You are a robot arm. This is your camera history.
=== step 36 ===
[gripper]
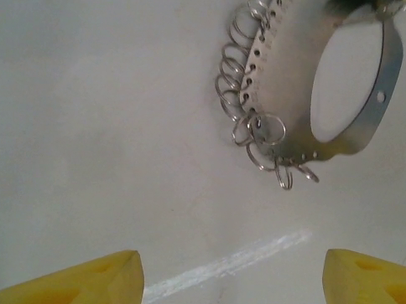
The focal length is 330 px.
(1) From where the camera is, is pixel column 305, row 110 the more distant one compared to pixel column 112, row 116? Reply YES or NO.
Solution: YES.
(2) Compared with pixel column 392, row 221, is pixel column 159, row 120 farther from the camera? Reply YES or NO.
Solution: NO.
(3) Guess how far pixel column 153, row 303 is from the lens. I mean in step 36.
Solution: Roughly 189 millimeters.
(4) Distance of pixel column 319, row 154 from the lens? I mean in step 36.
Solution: Roughly 220 millimeters.
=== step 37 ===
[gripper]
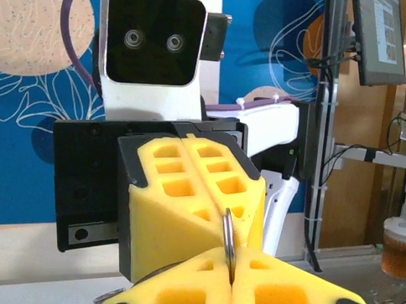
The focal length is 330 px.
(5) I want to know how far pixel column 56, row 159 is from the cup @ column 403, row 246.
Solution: Roughly 811 millimeters.
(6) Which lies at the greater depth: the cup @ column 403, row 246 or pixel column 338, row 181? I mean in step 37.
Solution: Pixel column 338, row 181.
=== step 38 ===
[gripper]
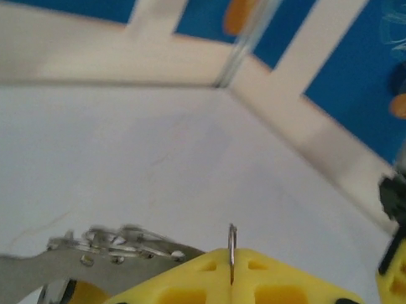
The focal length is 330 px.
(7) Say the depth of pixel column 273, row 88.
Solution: Roughly 946 millimeters.
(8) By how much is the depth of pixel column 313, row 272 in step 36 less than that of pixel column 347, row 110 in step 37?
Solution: 718 millimeters.
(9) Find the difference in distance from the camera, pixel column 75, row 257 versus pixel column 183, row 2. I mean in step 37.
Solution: Roughly 635 millimeters.
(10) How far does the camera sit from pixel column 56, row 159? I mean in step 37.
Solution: Roughly 147 millimeters.
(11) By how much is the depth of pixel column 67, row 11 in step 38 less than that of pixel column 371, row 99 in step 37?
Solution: 357 millimeters.
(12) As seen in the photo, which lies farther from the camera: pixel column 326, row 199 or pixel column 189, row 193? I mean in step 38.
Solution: Pixel column 326, row 199.
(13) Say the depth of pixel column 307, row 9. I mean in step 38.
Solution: Roughly 852 millimeters.
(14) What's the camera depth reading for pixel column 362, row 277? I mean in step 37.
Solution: Roughly 763 millimeters.
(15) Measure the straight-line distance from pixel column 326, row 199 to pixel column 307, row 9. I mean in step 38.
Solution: Roughly 506 millimeters.
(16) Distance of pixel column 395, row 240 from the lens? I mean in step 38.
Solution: Roughly 200 millimeters.
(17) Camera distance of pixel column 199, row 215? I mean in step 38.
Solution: Roughly 537 millimeters.
